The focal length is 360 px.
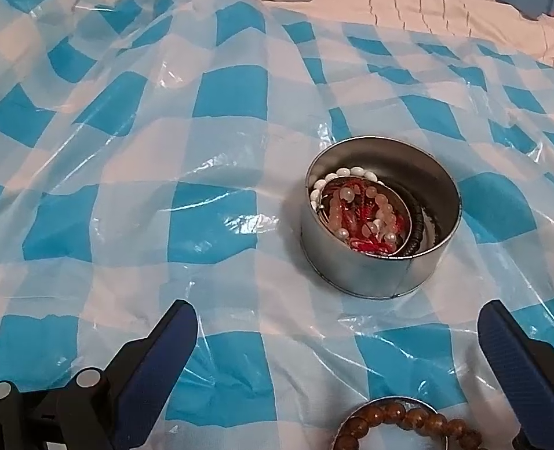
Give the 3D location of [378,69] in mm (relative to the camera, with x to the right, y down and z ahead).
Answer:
(114, -183, 378)

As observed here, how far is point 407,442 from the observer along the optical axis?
149 millimetres

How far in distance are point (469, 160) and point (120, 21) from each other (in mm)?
419

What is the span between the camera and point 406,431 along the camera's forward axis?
154mm

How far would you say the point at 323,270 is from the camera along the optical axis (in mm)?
219

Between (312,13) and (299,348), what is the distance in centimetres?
51.7

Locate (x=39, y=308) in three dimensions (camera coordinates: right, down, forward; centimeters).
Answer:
(-14.3, 5.0, 17.4)

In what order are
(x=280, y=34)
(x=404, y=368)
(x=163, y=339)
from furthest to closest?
(x=280, y=34) → (x=404, y=368) → (x=163, y=339)

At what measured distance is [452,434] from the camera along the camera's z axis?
5.66 inches

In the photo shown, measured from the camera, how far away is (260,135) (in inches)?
9.63

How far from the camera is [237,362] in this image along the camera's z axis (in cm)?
17.6

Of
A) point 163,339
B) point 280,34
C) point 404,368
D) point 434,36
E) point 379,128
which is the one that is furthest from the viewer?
point 434,36

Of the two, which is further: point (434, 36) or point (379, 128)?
point (434, 36)

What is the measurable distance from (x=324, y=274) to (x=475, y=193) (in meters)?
0.135

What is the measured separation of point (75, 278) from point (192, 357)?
92 mm

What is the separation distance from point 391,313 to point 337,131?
154 mm

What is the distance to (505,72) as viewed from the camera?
42.1 cm

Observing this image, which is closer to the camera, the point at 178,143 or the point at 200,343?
the point at 200,343

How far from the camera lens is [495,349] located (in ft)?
0.293

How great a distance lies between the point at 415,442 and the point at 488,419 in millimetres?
45

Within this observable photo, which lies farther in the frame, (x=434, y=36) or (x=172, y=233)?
(x=434, y=36)

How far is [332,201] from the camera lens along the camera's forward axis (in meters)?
0.228

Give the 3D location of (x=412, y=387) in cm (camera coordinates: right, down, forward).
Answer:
(7.1, 9.1, 17.2)
